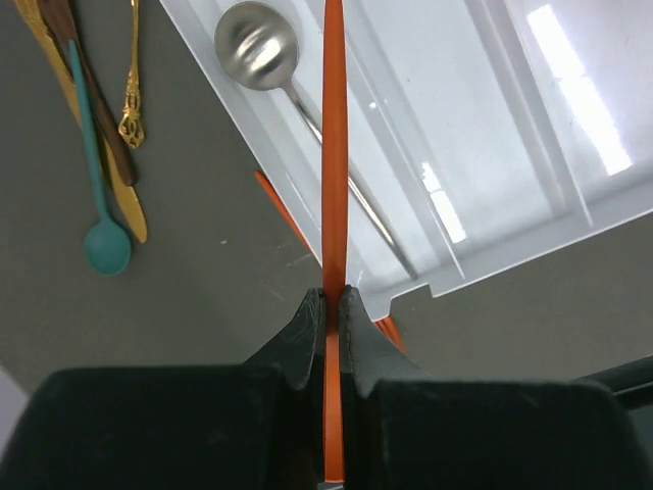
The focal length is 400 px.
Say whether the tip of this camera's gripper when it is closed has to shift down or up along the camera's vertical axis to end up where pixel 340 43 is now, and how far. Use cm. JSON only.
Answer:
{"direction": "up", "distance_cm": 7.7}

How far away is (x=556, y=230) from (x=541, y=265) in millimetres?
34

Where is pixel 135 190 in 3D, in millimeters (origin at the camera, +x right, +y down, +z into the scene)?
(-158, -44, 318)

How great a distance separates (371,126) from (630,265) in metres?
0.201

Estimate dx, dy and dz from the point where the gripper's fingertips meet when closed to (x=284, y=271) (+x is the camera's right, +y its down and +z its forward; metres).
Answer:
(-0.039, 0.001, 0.171)

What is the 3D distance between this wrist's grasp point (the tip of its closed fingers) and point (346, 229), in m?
0.030

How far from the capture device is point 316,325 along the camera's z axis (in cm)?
10.3

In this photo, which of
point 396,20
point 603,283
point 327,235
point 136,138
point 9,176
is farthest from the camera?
point 9,176

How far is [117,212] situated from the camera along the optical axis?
326 mm

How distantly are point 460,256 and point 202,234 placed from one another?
0.201 m

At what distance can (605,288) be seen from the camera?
27.9 centimetres

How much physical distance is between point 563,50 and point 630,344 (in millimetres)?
214

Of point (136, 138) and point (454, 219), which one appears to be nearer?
point (454, 219)

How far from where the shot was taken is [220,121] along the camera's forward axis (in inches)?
11.25

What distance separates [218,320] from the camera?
34.9 cm

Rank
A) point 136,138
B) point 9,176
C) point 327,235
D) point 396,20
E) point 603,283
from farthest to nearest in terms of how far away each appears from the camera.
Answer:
1. point 9,176
2. point 136,138
3. point 603,283
4. point 396,20
5. point 327,235

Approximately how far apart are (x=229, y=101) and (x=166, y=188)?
0.334 ft

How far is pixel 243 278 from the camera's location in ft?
1.080

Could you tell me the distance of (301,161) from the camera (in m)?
0.282

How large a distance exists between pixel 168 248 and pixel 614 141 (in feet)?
1.083

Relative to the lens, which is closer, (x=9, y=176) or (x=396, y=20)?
(x=396, y=20)

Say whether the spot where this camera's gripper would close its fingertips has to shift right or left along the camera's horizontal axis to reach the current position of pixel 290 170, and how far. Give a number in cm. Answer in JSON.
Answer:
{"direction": "left", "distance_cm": 3.1}

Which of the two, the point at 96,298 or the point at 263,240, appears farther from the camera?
the point at 96,298

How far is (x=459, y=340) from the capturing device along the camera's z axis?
1.030 feet

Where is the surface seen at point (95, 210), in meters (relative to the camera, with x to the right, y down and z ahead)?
(-0.198, -0.029, 0.331)

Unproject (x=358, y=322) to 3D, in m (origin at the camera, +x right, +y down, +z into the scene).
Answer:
(0.007, 0.020, 0.106)

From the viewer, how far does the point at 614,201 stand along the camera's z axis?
25.3 cm
